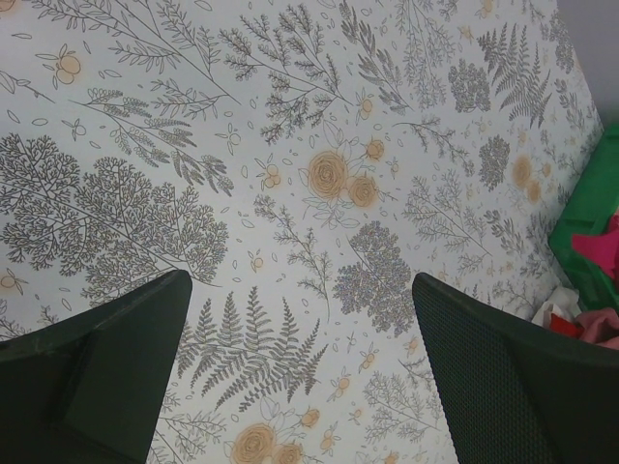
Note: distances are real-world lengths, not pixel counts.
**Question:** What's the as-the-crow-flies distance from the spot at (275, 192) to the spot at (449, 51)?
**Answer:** ~0.233 metres.

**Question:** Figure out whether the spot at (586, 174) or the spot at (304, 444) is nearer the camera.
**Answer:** The spot at (304, 444).

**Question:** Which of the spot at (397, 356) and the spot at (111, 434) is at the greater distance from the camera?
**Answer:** The spot at (397, 356).

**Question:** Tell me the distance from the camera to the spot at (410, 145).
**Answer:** ~0.360 metres.

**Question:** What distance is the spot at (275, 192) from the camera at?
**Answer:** ~0.294 metres.

